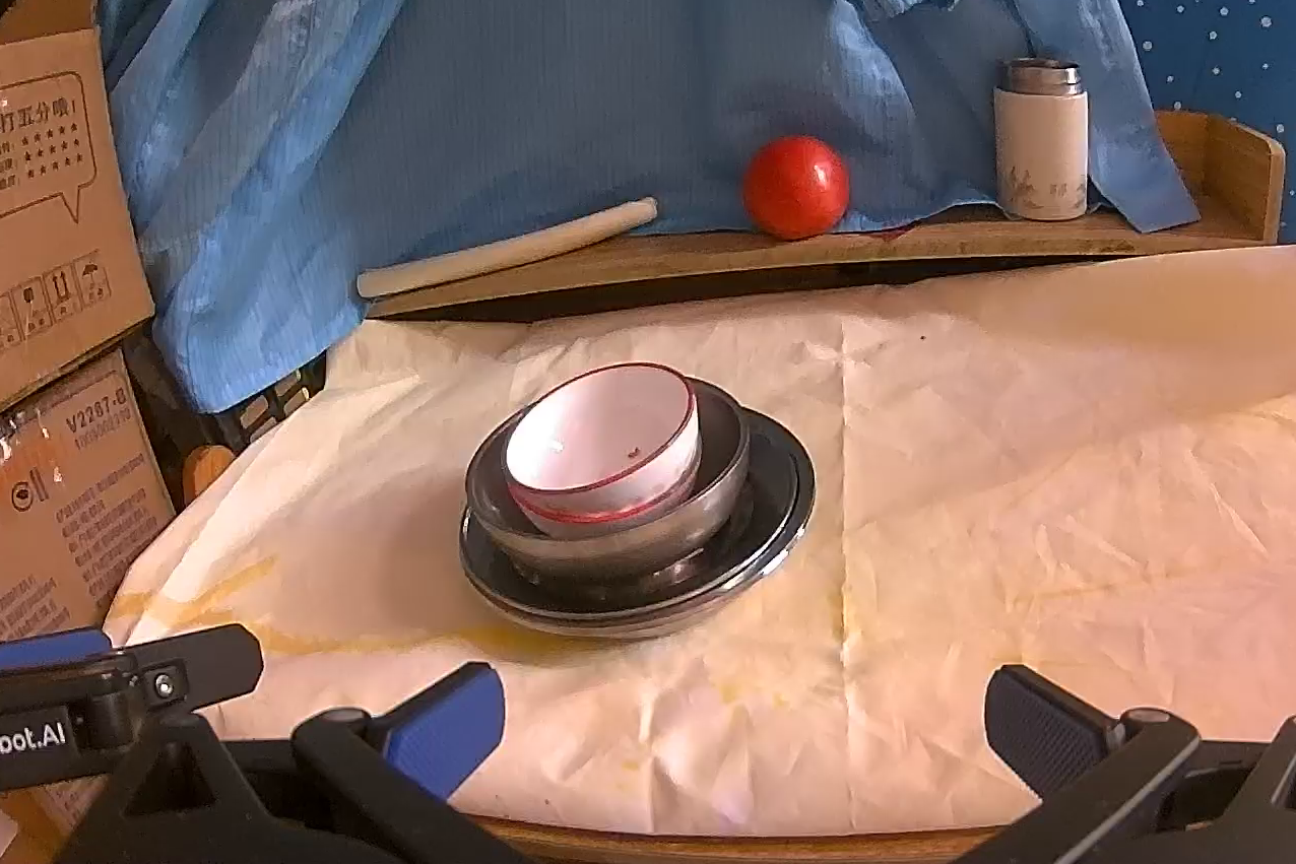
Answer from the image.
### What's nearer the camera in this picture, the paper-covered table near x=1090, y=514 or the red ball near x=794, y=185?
The paper-covered table.

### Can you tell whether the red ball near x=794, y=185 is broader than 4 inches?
No.

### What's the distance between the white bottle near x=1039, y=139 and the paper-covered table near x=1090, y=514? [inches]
10.7 inches.

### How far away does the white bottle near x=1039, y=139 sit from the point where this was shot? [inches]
17.6 inches.

